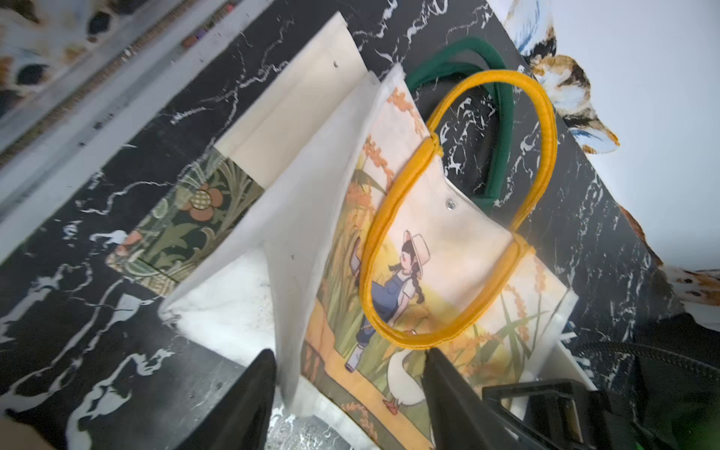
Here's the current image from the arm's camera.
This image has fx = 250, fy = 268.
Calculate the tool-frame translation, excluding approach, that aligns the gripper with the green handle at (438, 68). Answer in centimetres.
right: 10.2 centimetres, up: 10.3 centimetres

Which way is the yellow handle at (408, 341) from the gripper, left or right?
right

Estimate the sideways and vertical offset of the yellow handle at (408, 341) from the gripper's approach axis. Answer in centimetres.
right: 5.3 centimetres, down: 11.4 centimetres

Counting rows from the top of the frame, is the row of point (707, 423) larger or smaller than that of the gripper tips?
larger

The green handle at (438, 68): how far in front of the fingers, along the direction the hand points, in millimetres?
277 millimetres

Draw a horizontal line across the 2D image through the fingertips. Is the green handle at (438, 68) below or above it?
above

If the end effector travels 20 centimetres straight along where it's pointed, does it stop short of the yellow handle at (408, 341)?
no

